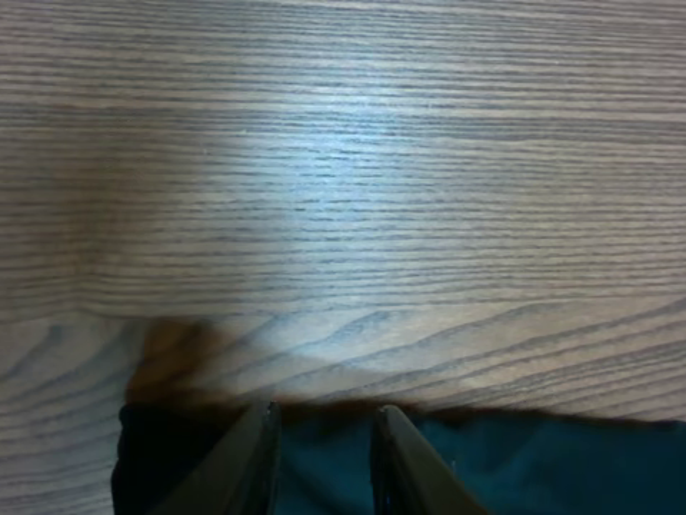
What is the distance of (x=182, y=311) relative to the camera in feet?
0.671

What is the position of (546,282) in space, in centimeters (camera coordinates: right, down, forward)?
(10.5, 1.3, 24.2)

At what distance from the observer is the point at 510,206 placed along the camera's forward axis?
229 millimetres

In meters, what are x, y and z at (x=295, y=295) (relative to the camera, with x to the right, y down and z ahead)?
(-0.022, 0.017, 0.214)

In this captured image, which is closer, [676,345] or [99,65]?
[99,65]

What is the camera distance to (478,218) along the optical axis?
226 millimetres

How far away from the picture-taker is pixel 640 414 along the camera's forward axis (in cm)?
27.4

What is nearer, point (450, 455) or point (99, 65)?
point (99, 65)

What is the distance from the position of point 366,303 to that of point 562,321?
0.357 ft

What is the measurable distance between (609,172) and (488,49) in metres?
0.089

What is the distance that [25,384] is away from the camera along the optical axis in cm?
19.6

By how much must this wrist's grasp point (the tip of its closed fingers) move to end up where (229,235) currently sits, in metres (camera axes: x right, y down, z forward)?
(-0.046, -0.044, 0.107)

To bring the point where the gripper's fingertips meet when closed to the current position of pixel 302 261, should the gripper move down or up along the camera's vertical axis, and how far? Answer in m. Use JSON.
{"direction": "up", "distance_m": 0.032}

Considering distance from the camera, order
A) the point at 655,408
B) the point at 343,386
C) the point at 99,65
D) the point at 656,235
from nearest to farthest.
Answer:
the point at 99,65
the point at 343,386
the point at 656,235
the point at 655,408

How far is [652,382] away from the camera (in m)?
0.271

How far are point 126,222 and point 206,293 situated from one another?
0.045 meters

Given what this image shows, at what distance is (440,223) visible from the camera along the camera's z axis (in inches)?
8.77

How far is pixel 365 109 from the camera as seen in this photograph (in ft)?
0.669

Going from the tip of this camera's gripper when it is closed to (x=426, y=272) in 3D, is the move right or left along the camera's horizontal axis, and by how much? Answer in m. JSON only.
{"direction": "right", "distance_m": 0.044}

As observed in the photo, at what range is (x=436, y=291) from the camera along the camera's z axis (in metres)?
0.229

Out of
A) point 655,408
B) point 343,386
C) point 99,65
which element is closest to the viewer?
point 99,65

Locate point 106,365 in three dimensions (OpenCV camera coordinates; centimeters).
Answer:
(-10.5, 4.8, 20.2)

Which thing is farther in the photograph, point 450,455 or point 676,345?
point 676,345

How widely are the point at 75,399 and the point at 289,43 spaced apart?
0.594 ft

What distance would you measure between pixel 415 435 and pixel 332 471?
0.171m

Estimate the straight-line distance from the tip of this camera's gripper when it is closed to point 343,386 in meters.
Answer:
0.137

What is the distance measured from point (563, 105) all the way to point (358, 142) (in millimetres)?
103
